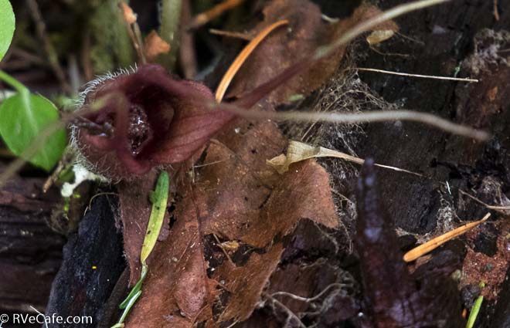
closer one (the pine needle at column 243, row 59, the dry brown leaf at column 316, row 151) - the dry brown leaf
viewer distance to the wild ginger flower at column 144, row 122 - 132 mm
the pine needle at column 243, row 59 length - 20 mm
